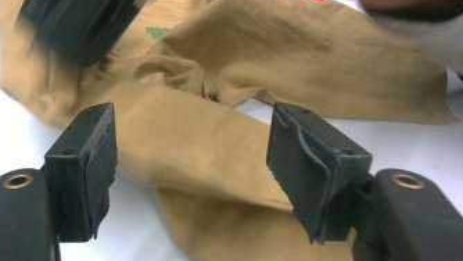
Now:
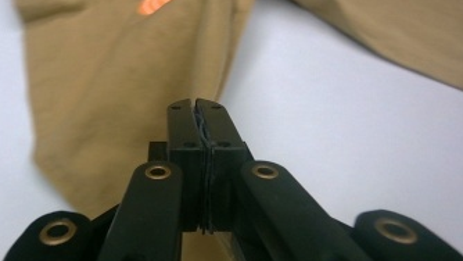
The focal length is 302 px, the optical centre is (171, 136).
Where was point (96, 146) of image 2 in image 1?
hidden
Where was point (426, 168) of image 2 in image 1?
hidden
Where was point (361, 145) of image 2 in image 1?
hidden
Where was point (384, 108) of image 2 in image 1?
hidden
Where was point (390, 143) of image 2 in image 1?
hidden
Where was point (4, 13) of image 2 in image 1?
out of view
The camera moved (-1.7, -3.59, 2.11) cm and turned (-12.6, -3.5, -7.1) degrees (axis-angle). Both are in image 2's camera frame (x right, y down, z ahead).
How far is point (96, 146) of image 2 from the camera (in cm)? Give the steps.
Match in image 1: hidden, so can't triangulate
Depth by eye ~ 16.3 cm
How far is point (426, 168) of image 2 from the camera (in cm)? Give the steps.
Match in image 1: hidden, so can't triangulate
Depth by eye ~ 17.8 cm
